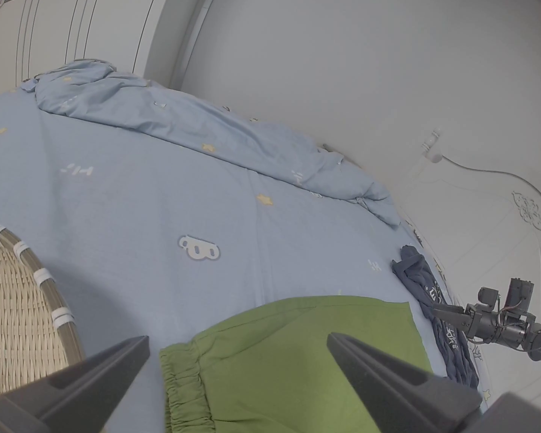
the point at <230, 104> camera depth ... 49.3 inches
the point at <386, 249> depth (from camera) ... 22.4 inches
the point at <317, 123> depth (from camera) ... 55.9 inches
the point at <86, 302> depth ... 4.2 inches
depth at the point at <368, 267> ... 16.3 inches
